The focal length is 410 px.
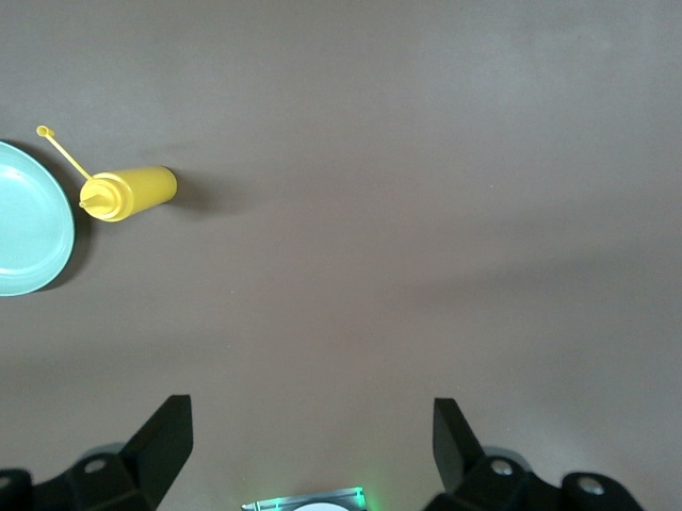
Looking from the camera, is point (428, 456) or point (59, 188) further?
point (428, 456)

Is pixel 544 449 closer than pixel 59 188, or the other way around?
pixel 59 188

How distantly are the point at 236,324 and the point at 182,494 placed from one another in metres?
0.310

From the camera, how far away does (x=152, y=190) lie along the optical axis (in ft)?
1.492

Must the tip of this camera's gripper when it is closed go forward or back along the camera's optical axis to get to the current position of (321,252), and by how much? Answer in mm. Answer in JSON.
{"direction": "forward", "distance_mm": 399}

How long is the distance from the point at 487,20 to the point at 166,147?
0.427m

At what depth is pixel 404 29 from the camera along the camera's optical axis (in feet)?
1.635

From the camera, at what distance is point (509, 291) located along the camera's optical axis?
1.947 ft

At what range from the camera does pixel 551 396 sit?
0.643 metres

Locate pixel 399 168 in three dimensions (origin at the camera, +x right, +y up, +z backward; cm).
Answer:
(7.2, 11.6, -54.0)

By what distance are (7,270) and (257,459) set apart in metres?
0.440

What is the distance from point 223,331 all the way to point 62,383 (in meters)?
0.249

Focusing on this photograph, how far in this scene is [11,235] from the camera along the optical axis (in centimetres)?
52.7

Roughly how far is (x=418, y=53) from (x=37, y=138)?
48.2 centimetres

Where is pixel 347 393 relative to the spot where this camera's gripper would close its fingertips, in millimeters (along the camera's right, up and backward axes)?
(17, -146, -457)

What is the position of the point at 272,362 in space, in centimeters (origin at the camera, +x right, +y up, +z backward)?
(-10.4, -15.4, -60.1)

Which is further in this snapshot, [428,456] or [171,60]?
[428,456]

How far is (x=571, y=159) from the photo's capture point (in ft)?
1.803

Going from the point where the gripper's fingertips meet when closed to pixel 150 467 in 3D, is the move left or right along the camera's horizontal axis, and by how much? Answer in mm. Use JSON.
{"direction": "left", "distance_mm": 45}

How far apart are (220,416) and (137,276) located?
24.2cm

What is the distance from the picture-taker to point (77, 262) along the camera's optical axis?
547mm

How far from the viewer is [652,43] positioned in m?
0.519

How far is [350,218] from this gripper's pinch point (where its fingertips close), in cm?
40.5

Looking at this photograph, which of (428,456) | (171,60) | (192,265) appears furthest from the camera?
(428,456)

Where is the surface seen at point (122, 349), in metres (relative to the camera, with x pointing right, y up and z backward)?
(-0.315, -0.132, -0.582)

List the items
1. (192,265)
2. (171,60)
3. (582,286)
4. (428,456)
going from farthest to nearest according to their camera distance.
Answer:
(428,456)
(582,286)
(192,265)
(171,60)

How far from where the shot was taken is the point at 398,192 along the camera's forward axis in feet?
1.798
